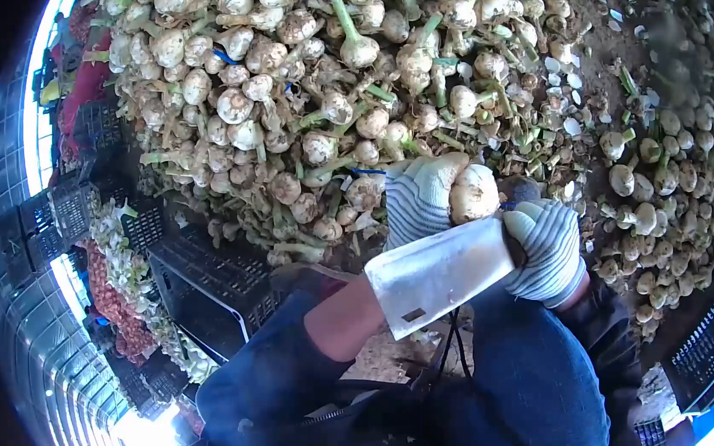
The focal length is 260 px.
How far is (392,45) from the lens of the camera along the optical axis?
0.37m

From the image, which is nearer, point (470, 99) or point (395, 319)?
point (395, 319)

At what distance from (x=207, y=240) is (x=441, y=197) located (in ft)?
2.54

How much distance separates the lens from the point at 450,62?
34.9 cm

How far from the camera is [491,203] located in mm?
194

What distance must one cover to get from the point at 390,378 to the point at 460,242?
76.1 centimetres

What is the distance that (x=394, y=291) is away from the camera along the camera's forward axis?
150 millimetres

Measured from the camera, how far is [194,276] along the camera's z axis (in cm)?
56.4

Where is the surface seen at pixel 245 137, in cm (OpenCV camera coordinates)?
(-16.3, -12.3, 34.1)

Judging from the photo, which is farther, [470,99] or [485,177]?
[470,99]

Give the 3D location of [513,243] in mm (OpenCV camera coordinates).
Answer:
(133, 17, 194)

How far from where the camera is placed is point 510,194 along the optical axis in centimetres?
37.0

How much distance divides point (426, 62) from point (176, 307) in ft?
3.36

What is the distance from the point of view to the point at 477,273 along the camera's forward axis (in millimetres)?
177

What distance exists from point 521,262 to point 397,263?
0.404 ft

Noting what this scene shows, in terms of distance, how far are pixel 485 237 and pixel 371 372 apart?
2.507 ft

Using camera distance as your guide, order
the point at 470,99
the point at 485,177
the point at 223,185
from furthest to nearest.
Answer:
1. the point at 223,185
2. the point at 470,99
3. the point at 485,177

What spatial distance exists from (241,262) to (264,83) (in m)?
0.52

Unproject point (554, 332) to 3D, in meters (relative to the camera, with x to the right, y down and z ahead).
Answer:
(0.180, 0.103, 0.175)

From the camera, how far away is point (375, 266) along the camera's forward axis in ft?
0.49

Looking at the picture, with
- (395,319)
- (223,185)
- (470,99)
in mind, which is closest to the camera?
(395,319)

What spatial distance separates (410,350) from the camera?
67.7 cm
